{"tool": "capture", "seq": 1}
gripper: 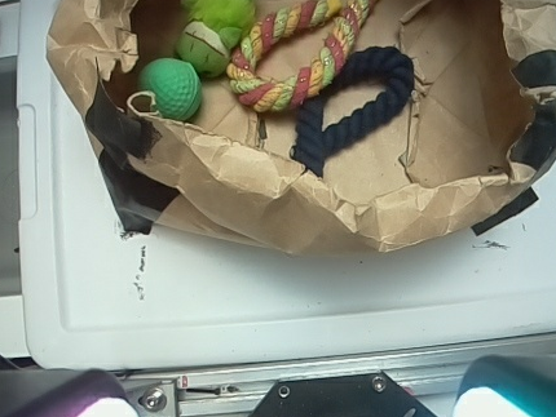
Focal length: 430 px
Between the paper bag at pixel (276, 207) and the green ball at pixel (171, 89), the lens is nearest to the paper bag.
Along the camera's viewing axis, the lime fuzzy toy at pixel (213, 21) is 27.3 cm out.
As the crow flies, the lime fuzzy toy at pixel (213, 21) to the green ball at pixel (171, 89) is 5.1 cm.
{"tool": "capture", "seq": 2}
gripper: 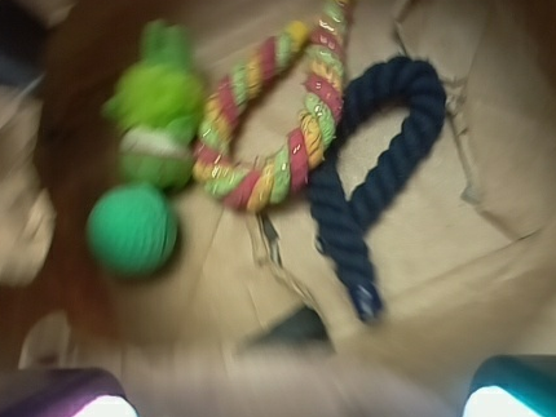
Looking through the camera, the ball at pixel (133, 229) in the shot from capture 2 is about 18.9 cm away.
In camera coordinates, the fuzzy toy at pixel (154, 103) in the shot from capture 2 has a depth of 19.5 cm.
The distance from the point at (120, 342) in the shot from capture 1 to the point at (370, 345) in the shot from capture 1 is 16.6 cm.
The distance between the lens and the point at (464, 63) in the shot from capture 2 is 20.8 cm.
